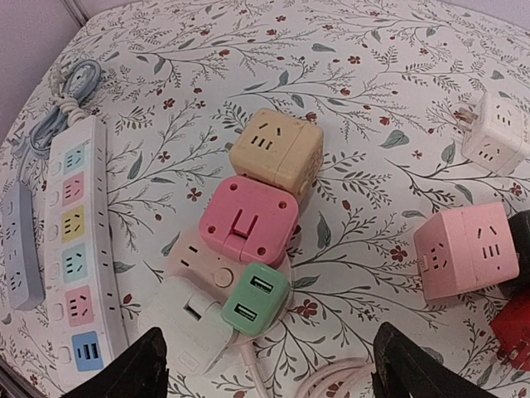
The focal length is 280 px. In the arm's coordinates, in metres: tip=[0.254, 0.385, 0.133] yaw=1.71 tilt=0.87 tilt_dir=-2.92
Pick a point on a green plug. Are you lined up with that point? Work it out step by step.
Green plug: pixel (251, 308)
Spot straight below the gripper: (285, 330)
Offset right in the picture: about -0.014 m
Offset up in the picture: about 0.015 m
Picture right, in the arm's axes = (cos(yaw), sin(yaw)) = (cos(1.71), sin(1.71)) = (-0.139, 0.990)
Picture up, in the arm's axes = (-sin(yaw), cos(yaw)) = (-0.990, -0.139)
Move = offset right * picture right + offset up * picture up = -0.014 * (-0.139, 0.990) + 0.015 * (-0.990, -0.139) = (-0.013, -0.016) m
New position = tip + move = (0.254, 0.385) + (-0.013, -0.016) = (0.241, 0.369) m
Length of the move = sqrt((-0.013)^2 + (-0.016)^2) = 0.021 m
Lined up (within 0.02 m)? 0.021 >= 0.02, so no
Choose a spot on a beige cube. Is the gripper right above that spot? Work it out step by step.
Beige cube: pixel (277, 152)
Spot straight below the gripper: (285, 330)
Offset right in the picture: about 0.002 m
Offset up in the picture: about 0.122 m
Picture right, in the arm's axes = (cos(yaw), sin(yaw)) = (cos(1.71), sin(1.71)) = (-0.139, 0.990)
Picture up, in the arm's axes = (-sin(yaw), cos(yaw)) = (-0.990, -0.139)
Move = offset right * picture right + offset up * picture up = 0.002 * (-0.139, 0.990) + 0.122 * (-0.990, -0.139) = (-0.121, -0.015) m
New position = tip + move = (0.254, 0.385) + (-0.121, -0.015) = (0.133, 0.370) m
Length of the move = sqrt((-0.121)^2 + (-0.015)^2) = 0.122 m
Lined up (within 0.02 m)? 0.122 >= 0.02, so no
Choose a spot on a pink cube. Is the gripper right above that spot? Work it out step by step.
Pink cube: pixel (464, 245)
Spot straight below the gripper: (285, 330)
Offset right in the picture: about 0.126 m
Offset up in the picture: about 0.042 m
Picture right, in the arm's axes = (cos(yaw), sin(yaw)) = (cos(1.71), sin(1.71)) = (-0.139, 0.990)
Picture up, in the arm's axes = (-sin(yaw), cos(yaw)) = (-0.990, -0.139)
Move = offset right * picture right + offset up * picture up = 0.126 * (-0.139, 0.990) + 0.042 * (-0.990, -0.139) = (-0.059, 0.119) m
New position = tip + move = (0.254, 0.385) + (-0.059, 0.119) = (0.195, 0.504) m
Length of the move = sqrt((-0.059)^2 + 0.119^2) = 0.133 m
Lined up (within 0.02 m)? 0.133 >= 0.02, so no
